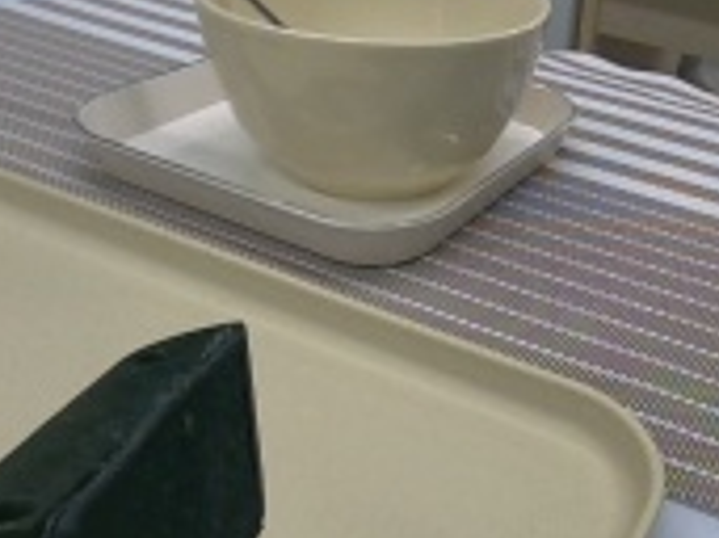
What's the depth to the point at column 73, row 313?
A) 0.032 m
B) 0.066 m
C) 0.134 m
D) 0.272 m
D
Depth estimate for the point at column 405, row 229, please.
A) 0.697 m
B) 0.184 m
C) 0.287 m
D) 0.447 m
C
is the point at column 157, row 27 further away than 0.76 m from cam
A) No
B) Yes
A
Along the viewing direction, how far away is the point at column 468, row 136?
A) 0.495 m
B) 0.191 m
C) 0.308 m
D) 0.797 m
C
